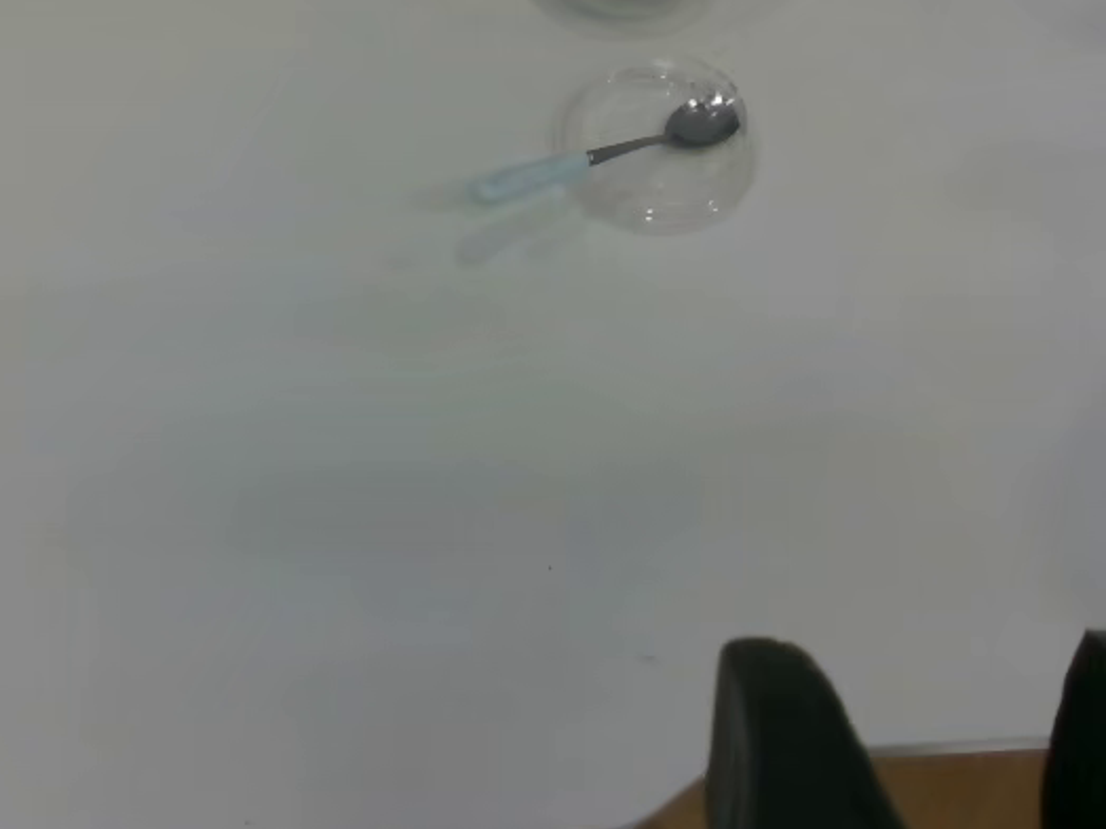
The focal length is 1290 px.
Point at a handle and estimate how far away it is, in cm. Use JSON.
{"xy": [511, 182], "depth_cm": 55.3}
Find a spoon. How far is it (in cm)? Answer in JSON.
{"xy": [699, 123], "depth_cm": 56.3}
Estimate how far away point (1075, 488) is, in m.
0.499
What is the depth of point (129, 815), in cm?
44.2
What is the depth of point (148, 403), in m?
0.506
